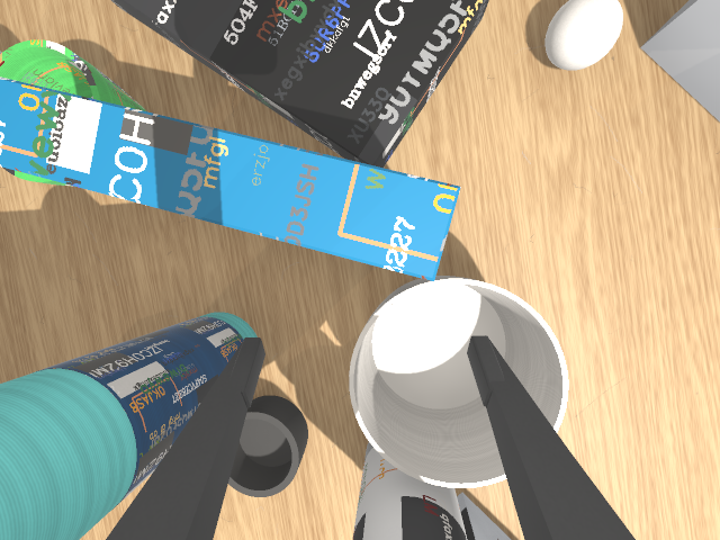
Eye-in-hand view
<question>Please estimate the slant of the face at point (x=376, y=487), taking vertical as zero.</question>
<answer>0 deg</answer>
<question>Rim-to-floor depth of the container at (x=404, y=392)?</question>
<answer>55 mm</answer>
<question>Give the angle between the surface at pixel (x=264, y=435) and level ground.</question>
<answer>0 deg</answer>
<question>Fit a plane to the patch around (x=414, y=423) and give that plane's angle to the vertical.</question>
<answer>4 deg</answer>
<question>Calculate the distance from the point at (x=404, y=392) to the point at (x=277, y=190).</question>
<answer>141 mm</answer>
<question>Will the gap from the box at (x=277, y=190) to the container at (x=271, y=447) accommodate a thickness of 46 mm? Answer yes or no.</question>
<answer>Yes</answer>
